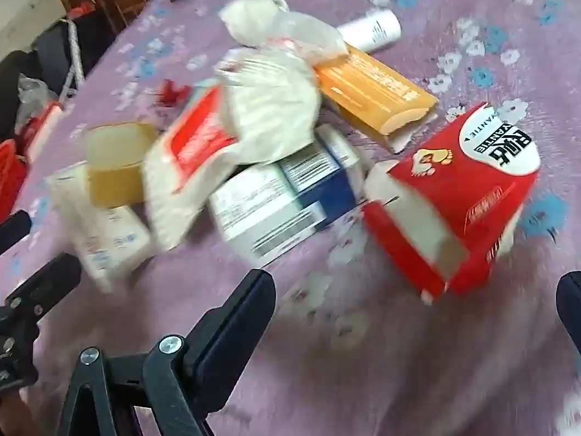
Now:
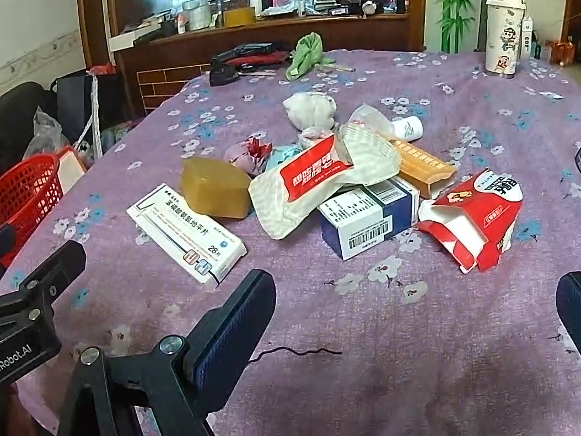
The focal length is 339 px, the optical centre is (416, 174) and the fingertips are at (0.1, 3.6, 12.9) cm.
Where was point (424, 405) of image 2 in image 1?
out of view
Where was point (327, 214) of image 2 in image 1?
[218, 212]
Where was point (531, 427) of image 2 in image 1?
out of view
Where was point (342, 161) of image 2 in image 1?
[226, 131]
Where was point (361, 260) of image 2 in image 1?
[280, 271]
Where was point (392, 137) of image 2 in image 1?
[342, 51]
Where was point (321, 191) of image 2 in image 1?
[207, 176]
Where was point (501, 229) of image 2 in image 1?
[495, 228]
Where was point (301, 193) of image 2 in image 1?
[187, 178]
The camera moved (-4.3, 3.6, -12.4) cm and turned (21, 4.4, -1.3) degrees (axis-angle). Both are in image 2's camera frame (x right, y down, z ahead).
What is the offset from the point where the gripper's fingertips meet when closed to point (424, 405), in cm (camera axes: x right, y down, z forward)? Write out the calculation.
Same point in image 1: out of view, so can't triangulate
Estimated depth: about 15.4 cm
Right of the camera: about 0.4 cm
Down from the camera: about 12.6 cm
From the fingertips = (right, down, depth) - fingertips = (0.4, 12.6, 15.4) - (0.1, 3.6, 12.9) = (0.3, 9.0, 2.5) cm
Between the fingers? no
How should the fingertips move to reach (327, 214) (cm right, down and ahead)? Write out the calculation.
Same point in image 1: (218, 212)
Lens distortion: too large to triangulate
Estimated depth: about 24.7 cm
Right of the camera: about -6.7 cm
Down from the camera: about 3.0 cm
From the fingertips = (right, down, depth) - fingertips = (-6.7, 3.0, 24.7) - (0.1, 3.6, 12.9) = (-6.8, -0.6, 11.8) cm
Between the fingers? no
